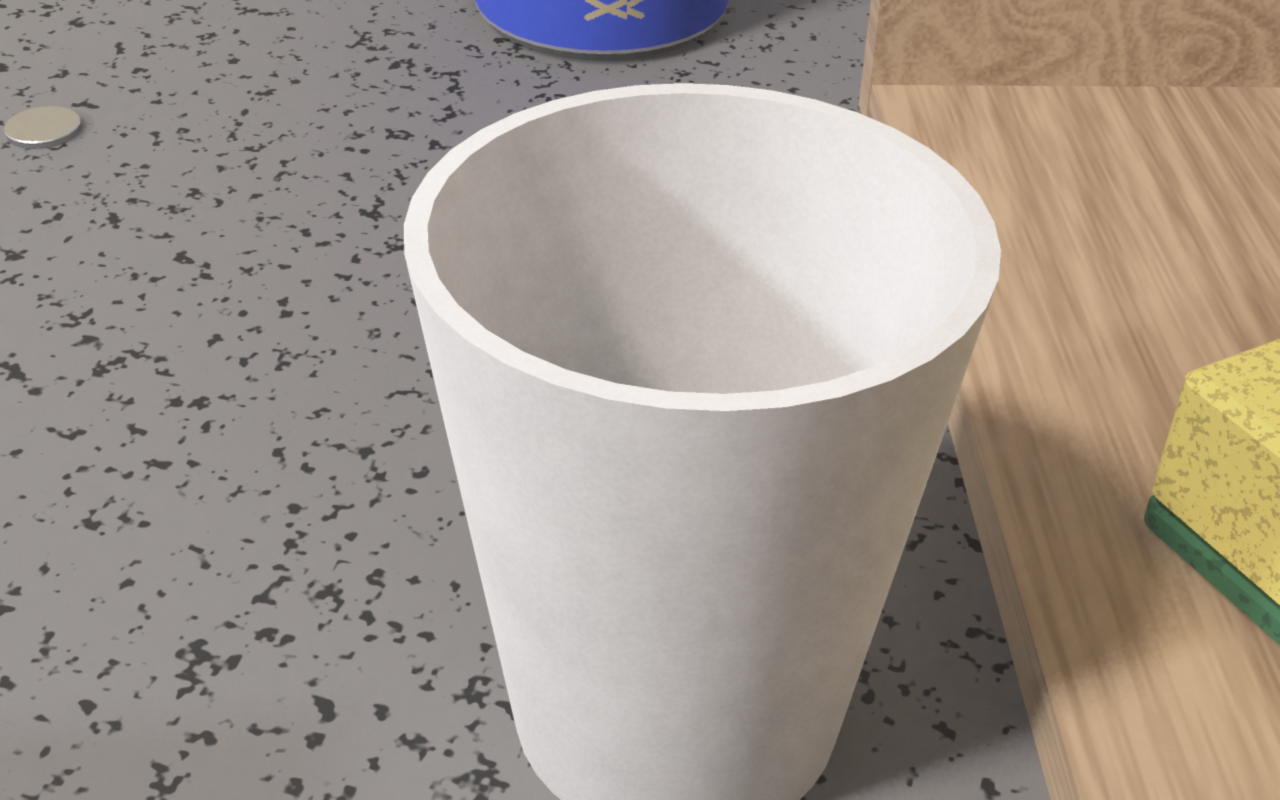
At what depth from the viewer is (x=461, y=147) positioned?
0.219 m

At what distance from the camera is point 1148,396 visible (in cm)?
31.2

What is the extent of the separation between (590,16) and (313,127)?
8.1 centimetres

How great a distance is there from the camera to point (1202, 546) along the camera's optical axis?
0.888 ft

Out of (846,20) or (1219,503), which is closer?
(1219,503)

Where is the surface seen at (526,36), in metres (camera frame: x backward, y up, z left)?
(-0.441, 0.100, 0.031)

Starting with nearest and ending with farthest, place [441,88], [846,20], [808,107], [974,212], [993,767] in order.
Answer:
[974,212] → [808,107] → [993,767] → [441,88] → [846,20]

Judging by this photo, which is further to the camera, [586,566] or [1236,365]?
[1236,365]

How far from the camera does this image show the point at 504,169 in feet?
0.738

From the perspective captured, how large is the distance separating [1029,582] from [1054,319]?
0.079 metres

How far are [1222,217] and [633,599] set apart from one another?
0.720ft

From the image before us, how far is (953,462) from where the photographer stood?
0.314 m

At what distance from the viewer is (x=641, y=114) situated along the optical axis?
23.4 centimetres

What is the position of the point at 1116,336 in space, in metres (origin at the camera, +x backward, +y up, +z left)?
(-0.327, 0.013, -0.097)

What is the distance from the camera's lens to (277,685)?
266 millimetres

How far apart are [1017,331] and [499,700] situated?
13.5 cm

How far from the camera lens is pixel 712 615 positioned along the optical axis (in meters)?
0.203
